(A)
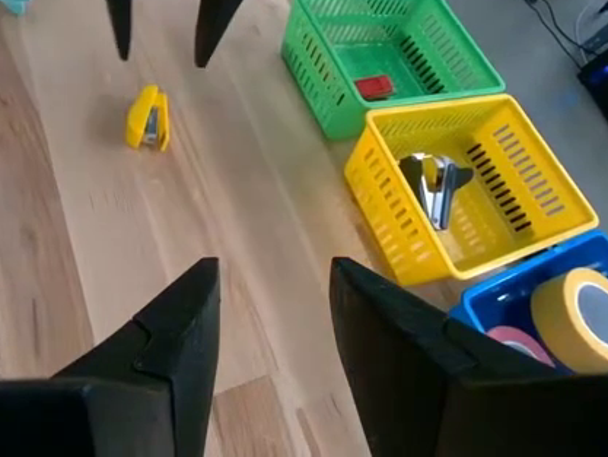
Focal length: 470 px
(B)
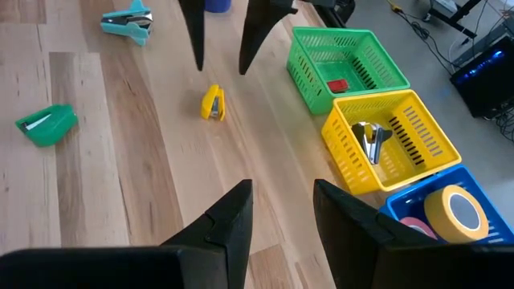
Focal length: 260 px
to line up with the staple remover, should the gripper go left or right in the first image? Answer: right
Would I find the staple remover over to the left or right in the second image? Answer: right
